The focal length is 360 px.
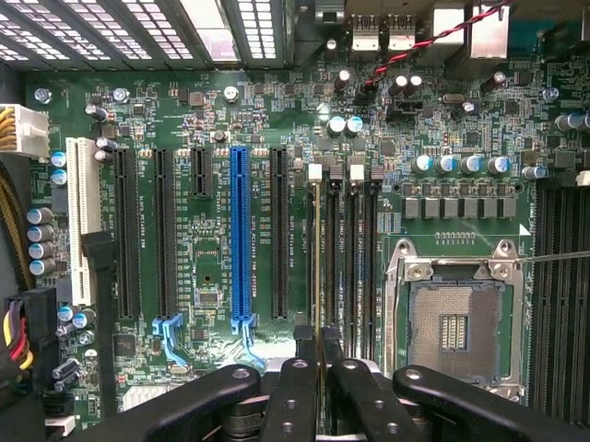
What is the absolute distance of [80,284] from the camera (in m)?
0.185

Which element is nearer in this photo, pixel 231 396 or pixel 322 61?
pixel 231 396

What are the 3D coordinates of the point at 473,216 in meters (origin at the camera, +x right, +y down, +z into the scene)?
(0.095, -0.005, 0.192)

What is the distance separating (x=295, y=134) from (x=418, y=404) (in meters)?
0.142

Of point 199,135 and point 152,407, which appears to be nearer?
point 152,407

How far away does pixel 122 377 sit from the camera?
20.2 cm

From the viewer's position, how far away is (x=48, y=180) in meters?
0.195

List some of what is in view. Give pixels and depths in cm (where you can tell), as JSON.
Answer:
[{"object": "ram", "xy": [317, 267]}, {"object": "open processor socket", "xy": [456, 318], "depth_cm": 20.0}]

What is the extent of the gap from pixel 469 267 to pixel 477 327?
0.034m

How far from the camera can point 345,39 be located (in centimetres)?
18.4

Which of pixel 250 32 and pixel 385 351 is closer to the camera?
pixel 250 32

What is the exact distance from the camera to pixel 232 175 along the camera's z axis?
18.6cm

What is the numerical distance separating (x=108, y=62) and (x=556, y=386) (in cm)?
29.6

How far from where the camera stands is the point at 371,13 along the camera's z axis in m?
0.169

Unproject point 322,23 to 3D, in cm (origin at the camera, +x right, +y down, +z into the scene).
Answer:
(1.3, -9.7, 17.2)

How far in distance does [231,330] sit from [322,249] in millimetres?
63

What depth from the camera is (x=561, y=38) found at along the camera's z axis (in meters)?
0.181

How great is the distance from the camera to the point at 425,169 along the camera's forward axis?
187 mm
